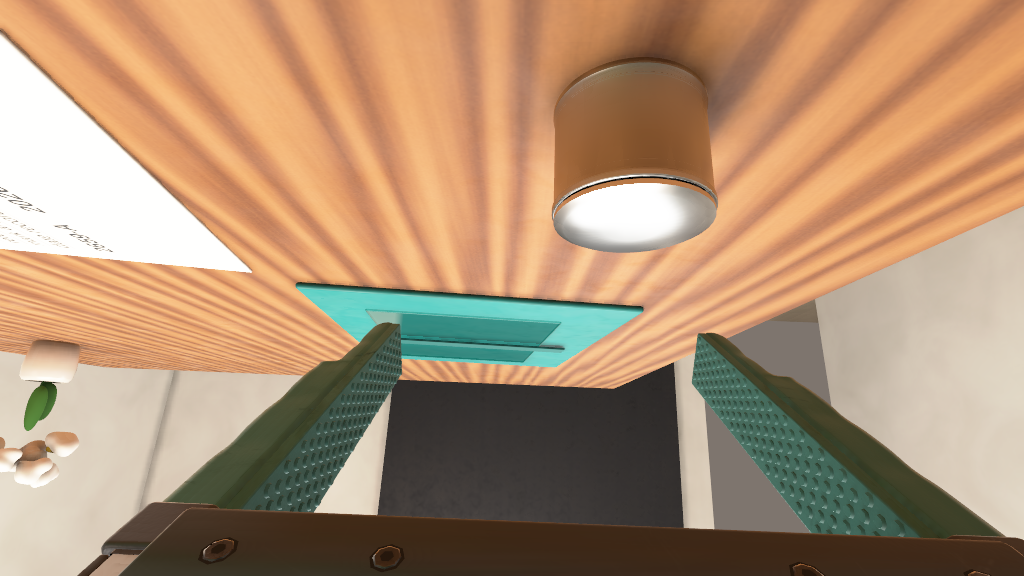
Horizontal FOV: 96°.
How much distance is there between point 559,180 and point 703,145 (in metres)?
0.057

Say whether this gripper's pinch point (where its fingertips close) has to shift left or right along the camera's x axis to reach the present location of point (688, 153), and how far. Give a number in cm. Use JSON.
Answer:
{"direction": "right", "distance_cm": 5.0}

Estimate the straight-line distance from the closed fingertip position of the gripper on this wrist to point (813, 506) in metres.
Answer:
0.110

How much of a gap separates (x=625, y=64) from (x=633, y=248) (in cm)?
7.8

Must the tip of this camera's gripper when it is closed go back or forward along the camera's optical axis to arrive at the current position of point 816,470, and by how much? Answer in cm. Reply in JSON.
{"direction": "back", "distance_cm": 8.9}

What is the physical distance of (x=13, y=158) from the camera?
268 mm

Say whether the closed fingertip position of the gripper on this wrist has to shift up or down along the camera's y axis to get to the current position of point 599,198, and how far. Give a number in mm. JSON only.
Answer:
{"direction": "up", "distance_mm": 62}

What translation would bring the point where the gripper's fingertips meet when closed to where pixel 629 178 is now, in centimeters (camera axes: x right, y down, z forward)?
(2.9, -7.0, -3.1)

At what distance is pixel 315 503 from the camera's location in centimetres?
12.3

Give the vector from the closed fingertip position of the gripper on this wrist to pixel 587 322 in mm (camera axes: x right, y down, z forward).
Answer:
(79, 14, 373)

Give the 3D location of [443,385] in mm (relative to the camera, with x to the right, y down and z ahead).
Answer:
(-333, 474, 2258)

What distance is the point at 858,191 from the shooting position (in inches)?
10.60

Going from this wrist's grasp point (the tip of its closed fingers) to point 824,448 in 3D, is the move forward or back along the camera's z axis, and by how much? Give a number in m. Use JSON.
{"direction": "back", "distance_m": 0.090}

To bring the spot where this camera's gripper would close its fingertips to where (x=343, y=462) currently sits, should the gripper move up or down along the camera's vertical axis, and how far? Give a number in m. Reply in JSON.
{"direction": "down", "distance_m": 0.024}

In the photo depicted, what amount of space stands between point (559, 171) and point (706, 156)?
0.187 ft

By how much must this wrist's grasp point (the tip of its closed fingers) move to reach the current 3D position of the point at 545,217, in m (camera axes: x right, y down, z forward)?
(0.008, -0.077, 0.114)

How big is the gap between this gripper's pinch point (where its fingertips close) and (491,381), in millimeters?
1239

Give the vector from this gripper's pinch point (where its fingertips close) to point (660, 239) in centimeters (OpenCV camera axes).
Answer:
(5.0, -5.0, -0.1)

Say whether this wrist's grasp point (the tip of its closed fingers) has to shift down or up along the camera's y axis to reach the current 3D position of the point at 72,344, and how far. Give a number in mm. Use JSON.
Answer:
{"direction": "down", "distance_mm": 92}

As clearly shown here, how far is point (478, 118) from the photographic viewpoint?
0.221 meters
